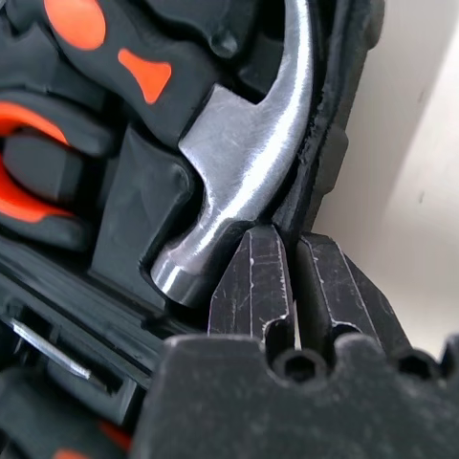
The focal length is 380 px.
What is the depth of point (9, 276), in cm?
13.6
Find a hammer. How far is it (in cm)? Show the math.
Position in the image: (242, 143)
Edges: (155, 283), (312, 32)
Apparent span = √((312 - 155)² + (283 - 32)²) = 296 px
Actual span ≈ 8.1 cm
Depth = focal length × actual span / apparent span = 380 × 8.1 / 296 = 10.4 cm
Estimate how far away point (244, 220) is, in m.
0.103
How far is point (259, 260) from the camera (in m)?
0.082
